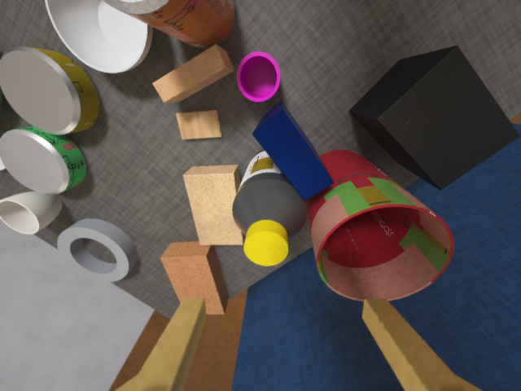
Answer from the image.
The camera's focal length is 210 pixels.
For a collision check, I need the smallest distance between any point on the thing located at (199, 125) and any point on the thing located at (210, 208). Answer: 3.7 cm
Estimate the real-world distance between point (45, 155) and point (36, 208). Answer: 8.6 cm
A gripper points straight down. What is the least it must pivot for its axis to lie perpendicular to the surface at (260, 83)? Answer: 0°
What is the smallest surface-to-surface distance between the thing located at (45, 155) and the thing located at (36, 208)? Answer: 1.5 cm
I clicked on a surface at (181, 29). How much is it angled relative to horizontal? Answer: 90°
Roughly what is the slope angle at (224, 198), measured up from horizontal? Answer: 0°
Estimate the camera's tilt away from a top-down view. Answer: 27°
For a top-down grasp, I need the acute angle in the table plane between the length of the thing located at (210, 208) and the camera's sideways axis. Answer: 86°
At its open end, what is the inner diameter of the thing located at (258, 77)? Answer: 3.4 cm
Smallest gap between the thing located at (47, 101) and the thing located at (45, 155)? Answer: 0.8 cm
